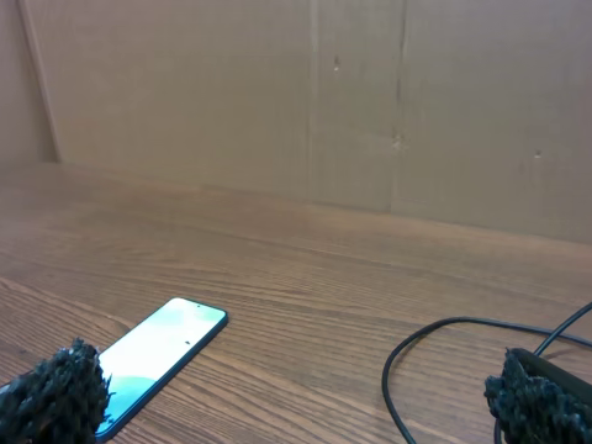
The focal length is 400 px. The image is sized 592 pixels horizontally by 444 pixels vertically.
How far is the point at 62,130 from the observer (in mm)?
946

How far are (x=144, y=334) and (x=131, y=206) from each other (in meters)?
0.386

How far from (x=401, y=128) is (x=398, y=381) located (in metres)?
0.382

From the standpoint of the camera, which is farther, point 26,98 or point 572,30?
point 26,98

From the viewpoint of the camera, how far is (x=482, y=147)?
1.796 ft

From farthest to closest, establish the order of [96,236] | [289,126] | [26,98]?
[26,98] → [289,126] → [96,236]

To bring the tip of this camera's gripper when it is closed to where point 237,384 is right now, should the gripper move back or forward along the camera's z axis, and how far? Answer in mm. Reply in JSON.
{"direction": "forward", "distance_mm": 242}

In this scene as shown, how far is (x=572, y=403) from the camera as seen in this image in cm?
7.0

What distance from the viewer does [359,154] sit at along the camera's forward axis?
634 mm

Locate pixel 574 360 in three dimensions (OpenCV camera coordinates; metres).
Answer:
(0.245, 0.122, 0.342)

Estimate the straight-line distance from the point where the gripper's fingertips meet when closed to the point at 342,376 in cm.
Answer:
26.5

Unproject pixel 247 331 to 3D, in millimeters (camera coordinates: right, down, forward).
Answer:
(-48, 108, 399)

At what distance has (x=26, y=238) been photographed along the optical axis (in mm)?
610

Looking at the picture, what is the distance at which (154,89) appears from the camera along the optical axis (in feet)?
2.553

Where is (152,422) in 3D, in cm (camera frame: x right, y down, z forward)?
(-10.9, 15.3, 30.7)

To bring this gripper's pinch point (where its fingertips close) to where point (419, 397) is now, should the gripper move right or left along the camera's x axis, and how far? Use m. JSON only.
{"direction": "right", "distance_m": 0.096}

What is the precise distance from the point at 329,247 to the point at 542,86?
0.340 metres

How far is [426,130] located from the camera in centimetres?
57.5

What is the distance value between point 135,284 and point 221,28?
1.463ft

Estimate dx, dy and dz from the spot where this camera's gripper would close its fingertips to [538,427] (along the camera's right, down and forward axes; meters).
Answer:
(0.047, 0.008, -0.014)

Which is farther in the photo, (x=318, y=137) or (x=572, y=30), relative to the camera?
(x=318, y=137)

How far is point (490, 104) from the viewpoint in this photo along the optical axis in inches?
20.69

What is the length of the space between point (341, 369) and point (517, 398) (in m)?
0.275

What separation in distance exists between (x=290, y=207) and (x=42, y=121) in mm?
702

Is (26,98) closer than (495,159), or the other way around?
(495,159)

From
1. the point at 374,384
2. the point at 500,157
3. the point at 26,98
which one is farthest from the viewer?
the point at 26,98

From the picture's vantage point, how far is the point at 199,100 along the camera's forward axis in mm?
740
